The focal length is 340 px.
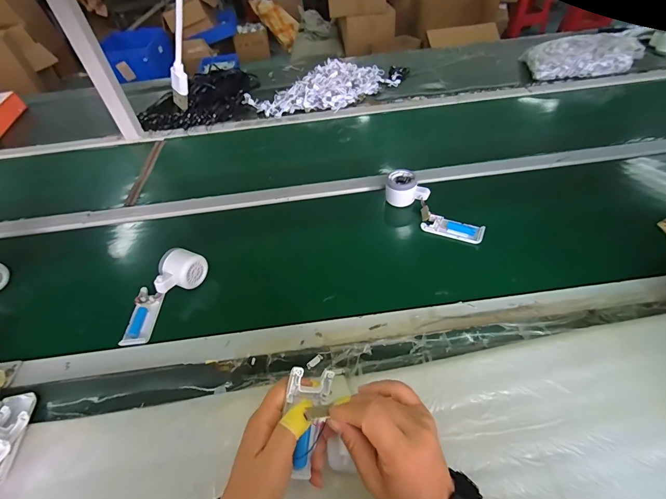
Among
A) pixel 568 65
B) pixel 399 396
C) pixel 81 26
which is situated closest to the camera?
pixel 399 396

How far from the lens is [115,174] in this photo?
3.054 ft

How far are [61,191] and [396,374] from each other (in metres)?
1.00

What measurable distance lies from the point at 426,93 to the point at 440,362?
0.83 m

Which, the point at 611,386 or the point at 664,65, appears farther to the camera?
the point at 664,65

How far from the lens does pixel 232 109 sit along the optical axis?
1011 millimetres

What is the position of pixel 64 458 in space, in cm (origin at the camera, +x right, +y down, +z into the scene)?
(-31.6, 24.7, 40.1)

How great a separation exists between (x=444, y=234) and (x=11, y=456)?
0.67m

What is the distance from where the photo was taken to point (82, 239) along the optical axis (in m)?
0.70

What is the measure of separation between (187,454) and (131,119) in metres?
0.86

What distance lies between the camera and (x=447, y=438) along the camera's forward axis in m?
0.39

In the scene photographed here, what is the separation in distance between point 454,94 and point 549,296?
702 mm

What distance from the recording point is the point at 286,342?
48.9 cm

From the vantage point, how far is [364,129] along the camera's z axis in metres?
0.91

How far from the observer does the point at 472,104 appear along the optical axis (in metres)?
0.94

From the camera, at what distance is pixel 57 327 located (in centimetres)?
63.0

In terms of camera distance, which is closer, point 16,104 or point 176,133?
point 176,133

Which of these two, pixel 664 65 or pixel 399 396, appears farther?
pixel 664 65

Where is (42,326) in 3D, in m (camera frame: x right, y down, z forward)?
(-0.531, 0.140, 0.624)

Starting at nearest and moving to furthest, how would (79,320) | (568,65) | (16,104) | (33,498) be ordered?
(33,498) < (79,320) < (568,65) < (16,104)

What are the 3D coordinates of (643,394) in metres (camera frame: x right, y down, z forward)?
(0.350, 0.164, 0.383)

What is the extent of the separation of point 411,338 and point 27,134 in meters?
1.29

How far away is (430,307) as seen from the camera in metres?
0.50
